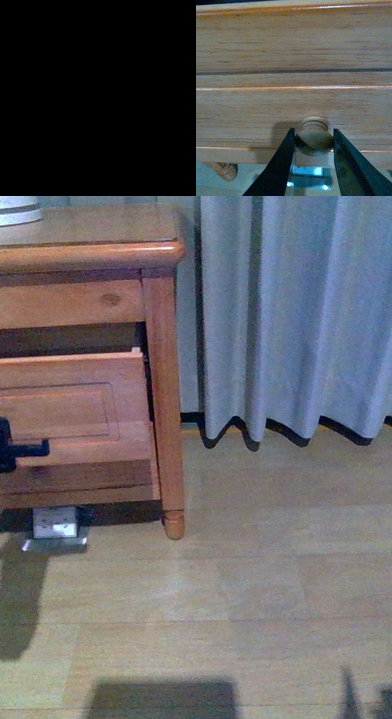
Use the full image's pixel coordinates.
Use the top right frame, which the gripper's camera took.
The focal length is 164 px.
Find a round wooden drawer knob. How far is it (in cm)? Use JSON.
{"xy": [314, 142], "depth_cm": 8.9}
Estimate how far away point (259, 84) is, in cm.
8.6
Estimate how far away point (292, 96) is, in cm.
9.1
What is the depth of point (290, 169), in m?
0.069
